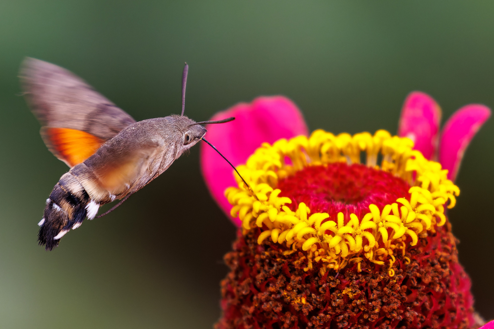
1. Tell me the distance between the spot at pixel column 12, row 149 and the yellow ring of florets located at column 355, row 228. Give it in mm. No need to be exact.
81
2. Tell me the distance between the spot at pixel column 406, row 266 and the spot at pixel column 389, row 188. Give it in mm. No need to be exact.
14
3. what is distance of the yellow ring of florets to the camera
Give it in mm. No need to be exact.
104
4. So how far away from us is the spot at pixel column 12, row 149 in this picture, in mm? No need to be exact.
150
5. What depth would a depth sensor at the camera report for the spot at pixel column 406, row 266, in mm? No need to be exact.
104
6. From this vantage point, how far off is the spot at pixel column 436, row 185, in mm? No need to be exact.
111
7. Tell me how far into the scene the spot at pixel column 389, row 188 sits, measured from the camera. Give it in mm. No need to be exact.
112
